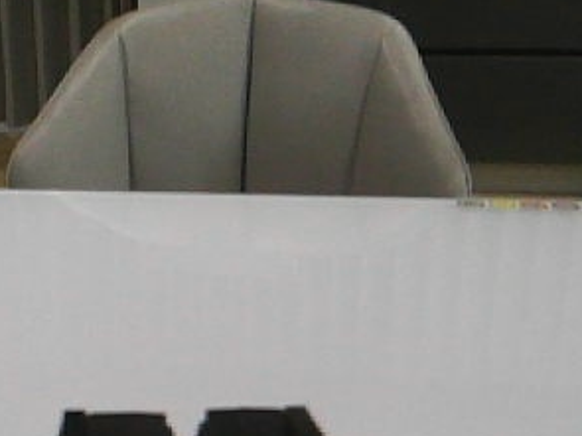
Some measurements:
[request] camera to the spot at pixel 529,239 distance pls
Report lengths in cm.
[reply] Maybe 84.4 cm.
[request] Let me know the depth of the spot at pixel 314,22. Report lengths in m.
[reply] The spot at pixel 314,22 sits about 1.071 m away.
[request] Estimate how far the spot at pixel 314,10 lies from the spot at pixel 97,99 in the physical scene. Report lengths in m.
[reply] Just about 0.257 m.
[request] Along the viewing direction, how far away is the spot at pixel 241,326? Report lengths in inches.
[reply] Roughly 25.5 in from the viewpoint.
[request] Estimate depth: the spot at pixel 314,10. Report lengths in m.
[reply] I'd say 1.078 m.
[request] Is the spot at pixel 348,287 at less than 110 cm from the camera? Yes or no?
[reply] yes
